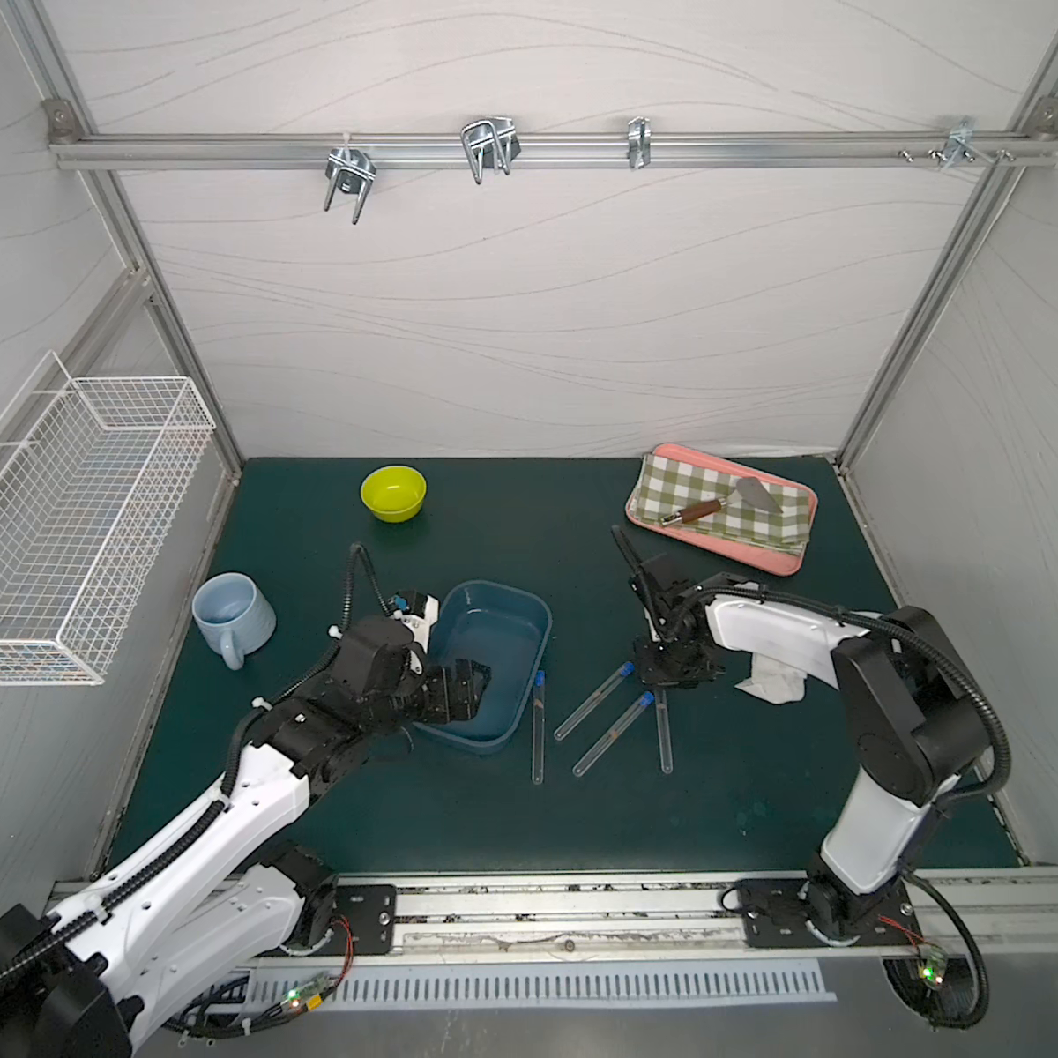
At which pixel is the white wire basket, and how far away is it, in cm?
(32, 555), 70.0 cm
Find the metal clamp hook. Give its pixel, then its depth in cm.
(488, 144), 78.4 cm
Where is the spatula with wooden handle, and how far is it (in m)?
(748, 491), 1.181 m
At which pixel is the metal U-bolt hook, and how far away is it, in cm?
(351, 169), 81.8 cm
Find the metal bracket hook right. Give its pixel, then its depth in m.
(960, 142), 0.780 m
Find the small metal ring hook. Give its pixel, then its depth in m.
(639, 152), 0.793 m
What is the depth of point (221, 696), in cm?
91.9
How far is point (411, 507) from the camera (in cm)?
109.6
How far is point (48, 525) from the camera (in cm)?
72.4
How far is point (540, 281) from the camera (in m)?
0.991
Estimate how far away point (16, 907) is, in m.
0.418
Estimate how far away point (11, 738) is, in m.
0.713
